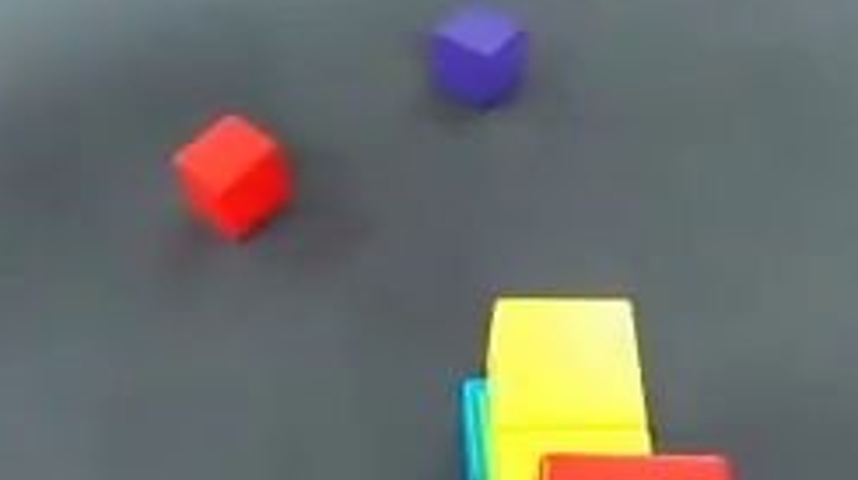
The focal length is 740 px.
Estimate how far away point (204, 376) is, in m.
0.241
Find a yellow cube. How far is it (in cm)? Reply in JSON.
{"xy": [565, 355], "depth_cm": 14.8}
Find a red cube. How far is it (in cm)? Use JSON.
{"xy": [229, 169], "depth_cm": 25.9}
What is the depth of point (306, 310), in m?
0.258
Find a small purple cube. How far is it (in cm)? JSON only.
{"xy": [478, 50], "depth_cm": 30.2}
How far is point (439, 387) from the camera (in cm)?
24.2
